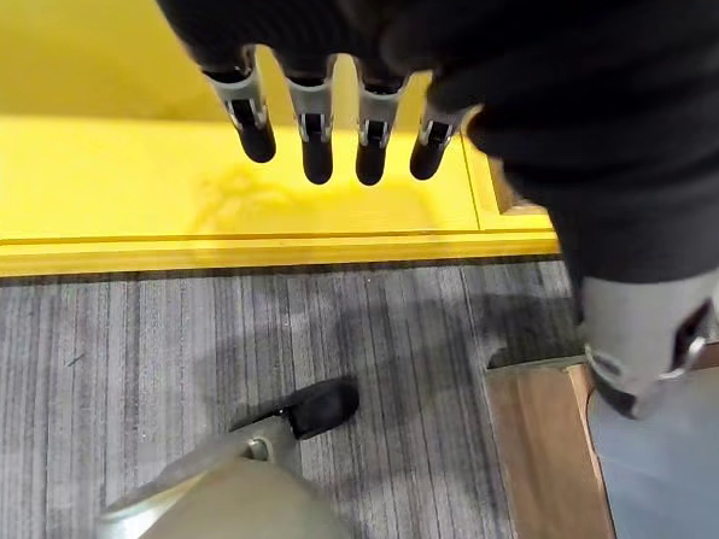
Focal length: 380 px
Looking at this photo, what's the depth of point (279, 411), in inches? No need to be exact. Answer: 21
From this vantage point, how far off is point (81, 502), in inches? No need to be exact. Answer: 19
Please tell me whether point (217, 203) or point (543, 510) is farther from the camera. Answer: point (543, 510)
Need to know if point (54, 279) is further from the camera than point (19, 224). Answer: yes
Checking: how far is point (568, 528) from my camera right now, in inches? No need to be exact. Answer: 19
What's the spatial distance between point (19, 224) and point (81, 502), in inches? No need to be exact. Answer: 14
